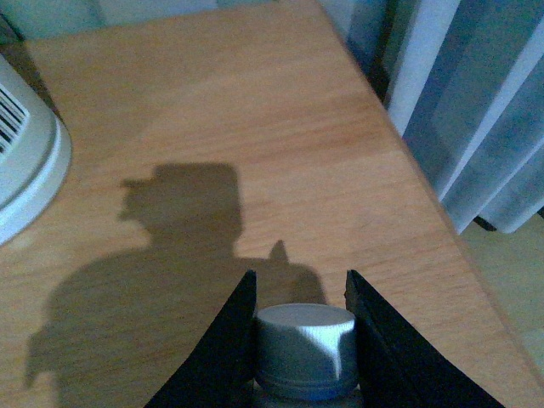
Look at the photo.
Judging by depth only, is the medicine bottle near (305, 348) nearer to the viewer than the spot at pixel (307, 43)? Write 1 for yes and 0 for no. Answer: 1
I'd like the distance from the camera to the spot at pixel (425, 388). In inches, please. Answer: 2.4
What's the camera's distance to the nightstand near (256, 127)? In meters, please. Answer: 0.240
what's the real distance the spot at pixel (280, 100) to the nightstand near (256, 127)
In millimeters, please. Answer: 34
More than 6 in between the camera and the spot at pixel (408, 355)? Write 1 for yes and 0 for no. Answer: 0
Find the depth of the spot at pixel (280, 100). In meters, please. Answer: 0.256
